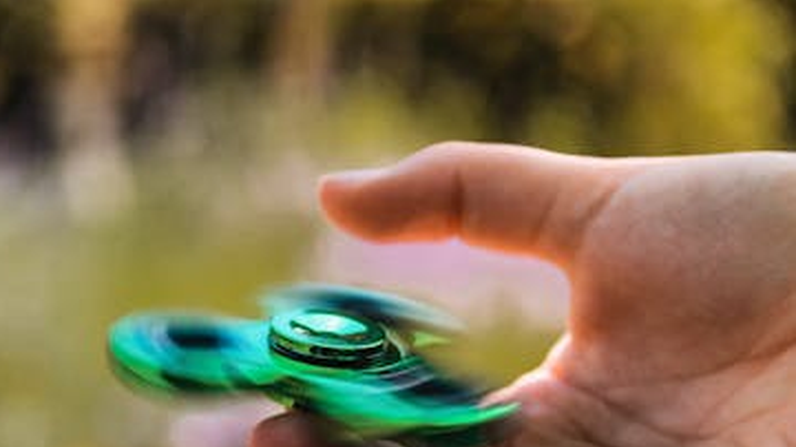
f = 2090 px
Give me a length estimate for the spinner center cap seen at <328, 339>.
Answer: 21 millimetres
From end to end, how long is the green fidget spinner seen at <317, 364>?
a. 131 millimetres
b. 42 millimetres
c. 74 millimetres
Answer: c
If I'm looking through this camera, how far away is the green fidget spinner seen at <317, 364>?
a. 194 millimetres
b. 371 millimetres
Answer: b
